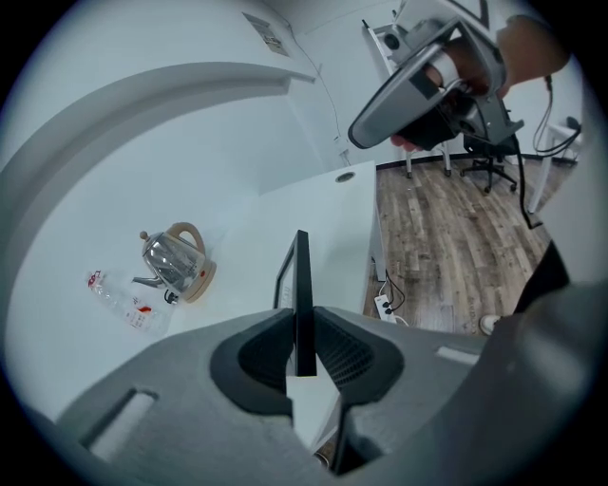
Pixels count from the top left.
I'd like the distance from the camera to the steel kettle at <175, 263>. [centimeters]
Maybe 31.4 centimeters.
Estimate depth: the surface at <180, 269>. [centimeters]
Roughly 32.2 centimeters.
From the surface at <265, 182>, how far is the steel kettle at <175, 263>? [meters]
About 0.653 meters.
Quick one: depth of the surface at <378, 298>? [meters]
Roughly 0.807 meters.
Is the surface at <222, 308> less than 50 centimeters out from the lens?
Yep.
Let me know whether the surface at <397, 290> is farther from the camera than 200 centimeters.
Nope.
